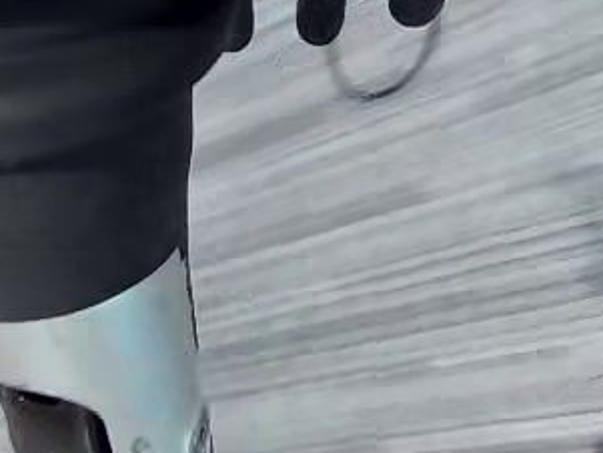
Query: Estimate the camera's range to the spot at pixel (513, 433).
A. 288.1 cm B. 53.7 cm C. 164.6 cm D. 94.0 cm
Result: B
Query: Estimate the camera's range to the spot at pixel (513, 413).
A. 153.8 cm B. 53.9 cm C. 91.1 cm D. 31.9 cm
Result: B
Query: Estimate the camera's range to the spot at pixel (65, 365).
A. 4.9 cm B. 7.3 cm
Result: B
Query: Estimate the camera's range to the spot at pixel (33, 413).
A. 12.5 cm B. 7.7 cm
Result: B
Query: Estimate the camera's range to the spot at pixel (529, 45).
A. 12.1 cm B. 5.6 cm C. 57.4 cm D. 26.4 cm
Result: C
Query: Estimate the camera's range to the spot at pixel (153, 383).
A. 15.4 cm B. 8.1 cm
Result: B
